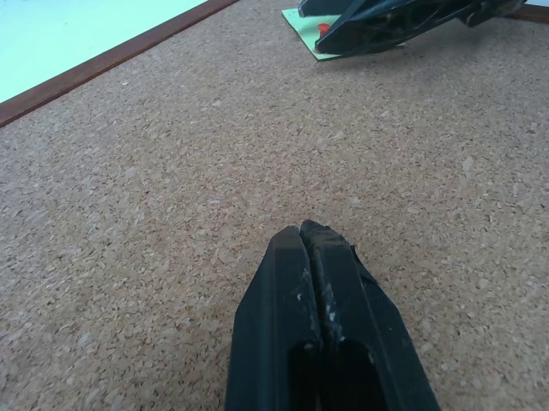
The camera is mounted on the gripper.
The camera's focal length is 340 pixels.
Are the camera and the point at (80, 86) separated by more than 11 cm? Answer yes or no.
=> yes
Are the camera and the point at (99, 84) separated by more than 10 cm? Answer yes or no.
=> yes
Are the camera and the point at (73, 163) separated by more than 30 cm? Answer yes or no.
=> no
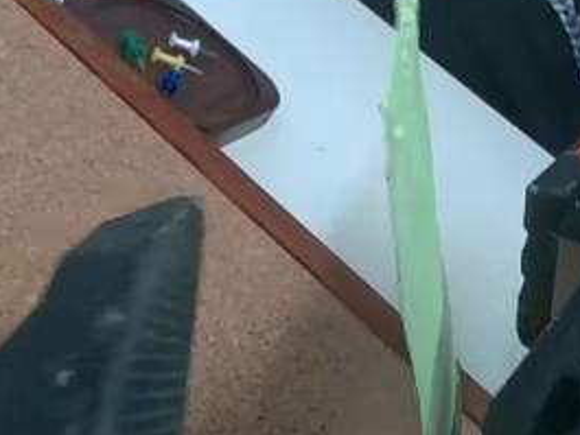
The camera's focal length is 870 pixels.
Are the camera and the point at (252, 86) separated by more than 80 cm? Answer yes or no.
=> no
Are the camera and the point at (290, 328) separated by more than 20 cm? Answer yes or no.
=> yes
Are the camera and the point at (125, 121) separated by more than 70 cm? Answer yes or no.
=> no
